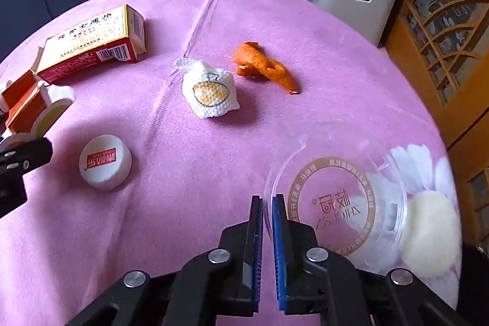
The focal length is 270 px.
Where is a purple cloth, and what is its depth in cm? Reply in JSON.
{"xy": [161, 232], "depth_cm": 14.7}
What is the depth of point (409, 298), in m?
0.057
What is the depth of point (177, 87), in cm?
20.7
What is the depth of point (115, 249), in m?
0.137
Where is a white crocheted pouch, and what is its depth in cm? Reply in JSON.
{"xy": [212, 93], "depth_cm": 17.2}
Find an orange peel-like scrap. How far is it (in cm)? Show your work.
Position in the image: (267, 66)
Opposite edges: (233, 53), (292, 75)
Span in pixels = √((292 − 233)² + (75 − 53)²) = 63 px
True span ≈ 5.1 cm
Distance = focal length × true span ÷ span in pixels = 270 × 5.1 ÷ 63 = 21.9 cm
